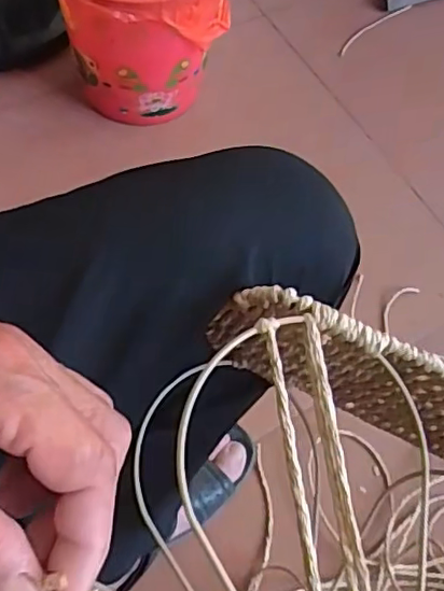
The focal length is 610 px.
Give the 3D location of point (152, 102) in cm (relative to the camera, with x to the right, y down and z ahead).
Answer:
(-10.1, -28.2, 85.2)

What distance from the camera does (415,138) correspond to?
3.037 ft

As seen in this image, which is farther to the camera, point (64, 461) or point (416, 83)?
point (416, 83)

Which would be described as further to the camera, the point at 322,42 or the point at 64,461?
the point at 322,42

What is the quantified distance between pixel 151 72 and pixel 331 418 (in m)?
0.638

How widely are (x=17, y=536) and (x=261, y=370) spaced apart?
0.200m

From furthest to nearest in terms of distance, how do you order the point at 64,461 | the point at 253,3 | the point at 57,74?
the point at 253,3
the point at 57,74
the point at 64,461

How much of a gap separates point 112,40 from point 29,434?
2.073 feet

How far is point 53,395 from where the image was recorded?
0.219m

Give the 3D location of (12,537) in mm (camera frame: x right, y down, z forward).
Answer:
(-70, 79, 217)

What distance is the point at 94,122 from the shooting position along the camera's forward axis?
88.5cm

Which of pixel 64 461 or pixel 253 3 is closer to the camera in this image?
pixel 64 461

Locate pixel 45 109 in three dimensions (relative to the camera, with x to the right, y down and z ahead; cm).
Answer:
(-26.5, -28.2, 88.2)

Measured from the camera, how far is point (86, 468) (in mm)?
216

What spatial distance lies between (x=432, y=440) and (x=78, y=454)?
256mm

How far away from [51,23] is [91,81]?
296mm

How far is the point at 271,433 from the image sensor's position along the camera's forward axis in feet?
2.428

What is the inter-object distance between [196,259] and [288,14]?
0.883 metres

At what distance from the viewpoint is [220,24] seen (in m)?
0.784

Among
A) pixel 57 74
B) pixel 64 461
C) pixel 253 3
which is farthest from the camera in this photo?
pixel 253 3

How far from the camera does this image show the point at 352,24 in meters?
1.023

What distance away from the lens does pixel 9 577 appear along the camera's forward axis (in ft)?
0.704

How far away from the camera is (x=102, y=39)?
72.8 cm
